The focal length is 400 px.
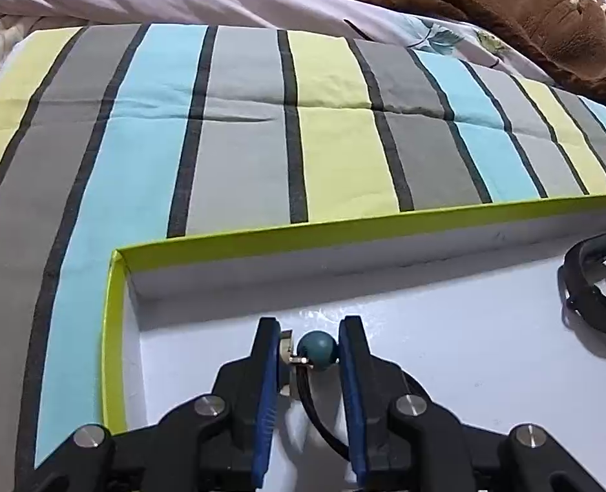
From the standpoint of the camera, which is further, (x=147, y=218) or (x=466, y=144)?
(x=466, y=144)

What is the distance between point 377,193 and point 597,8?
0.610m

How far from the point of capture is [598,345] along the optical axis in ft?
0.503

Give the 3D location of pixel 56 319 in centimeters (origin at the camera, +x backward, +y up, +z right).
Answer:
(-12.5, -2.8, -9.1)

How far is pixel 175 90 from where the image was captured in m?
0.202

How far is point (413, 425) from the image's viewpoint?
0.221 feet

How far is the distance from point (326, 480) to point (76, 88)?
0.761 ft

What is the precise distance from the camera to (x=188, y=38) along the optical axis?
0.776ft

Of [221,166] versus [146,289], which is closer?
[146,289]

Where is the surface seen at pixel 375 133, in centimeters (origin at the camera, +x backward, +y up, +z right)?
(-20.8, 6.1, 3.9)

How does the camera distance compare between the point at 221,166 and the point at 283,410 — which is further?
the point at 221,166

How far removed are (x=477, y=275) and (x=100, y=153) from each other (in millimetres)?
184

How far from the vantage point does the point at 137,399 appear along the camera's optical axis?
0.355 feet

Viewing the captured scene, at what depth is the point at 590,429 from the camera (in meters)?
0.128

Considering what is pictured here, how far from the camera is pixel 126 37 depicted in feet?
0.750

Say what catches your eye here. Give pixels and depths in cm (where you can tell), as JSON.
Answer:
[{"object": "teal bead", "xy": [316, 347], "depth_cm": 12.3}, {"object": "black cord", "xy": [323, 421]}, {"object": "striped bedspread", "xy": [249, 118], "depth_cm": 19.9}]

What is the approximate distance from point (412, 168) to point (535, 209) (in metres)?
0.068

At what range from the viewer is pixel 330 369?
132mm
